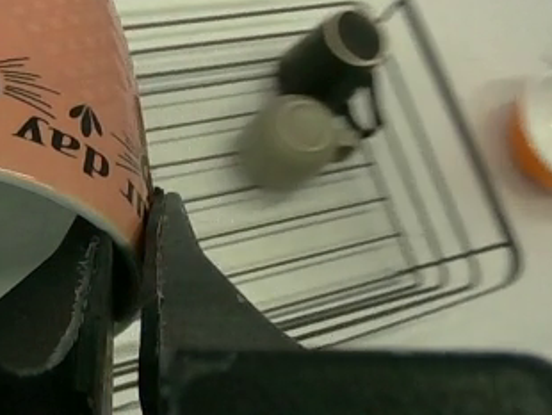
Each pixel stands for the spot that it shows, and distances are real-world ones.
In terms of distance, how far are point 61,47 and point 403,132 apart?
0.525 meters

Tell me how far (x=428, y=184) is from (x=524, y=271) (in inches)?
4.26

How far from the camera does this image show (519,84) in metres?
0.705

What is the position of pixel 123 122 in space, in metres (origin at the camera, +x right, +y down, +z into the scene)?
(-0.031, -0.017, 0.138)

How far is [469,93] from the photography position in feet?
2.222

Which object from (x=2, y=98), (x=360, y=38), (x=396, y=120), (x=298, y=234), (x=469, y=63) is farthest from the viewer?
(x=469, y=63)

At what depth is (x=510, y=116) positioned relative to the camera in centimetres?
68.6

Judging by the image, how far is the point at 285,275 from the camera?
0.546 metres

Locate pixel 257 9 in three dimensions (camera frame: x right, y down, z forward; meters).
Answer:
(-0.016, -0.179, 0.617)

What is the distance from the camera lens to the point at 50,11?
136mm

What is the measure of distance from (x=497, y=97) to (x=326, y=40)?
252 mm

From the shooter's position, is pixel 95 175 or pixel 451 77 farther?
pixel 451 77

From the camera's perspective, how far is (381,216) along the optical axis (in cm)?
59.5

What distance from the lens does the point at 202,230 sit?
530mm

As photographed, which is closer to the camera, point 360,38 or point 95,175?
point 95,175

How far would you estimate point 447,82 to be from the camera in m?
0.672

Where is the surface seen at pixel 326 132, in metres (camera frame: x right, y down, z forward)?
(0.036, -0.055, 0.509)

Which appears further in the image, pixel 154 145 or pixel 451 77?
pixel 451 77

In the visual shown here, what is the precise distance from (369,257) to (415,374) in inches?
21.47

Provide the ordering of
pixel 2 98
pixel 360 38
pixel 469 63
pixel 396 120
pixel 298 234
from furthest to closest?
pixel 469 63
pixel 396 120
pixel 298 234
pixel 360 38
pixel 2 98

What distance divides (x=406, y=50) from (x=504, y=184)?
149 millimetres

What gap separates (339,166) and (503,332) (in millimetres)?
186

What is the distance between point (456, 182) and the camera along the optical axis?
0.636 metres
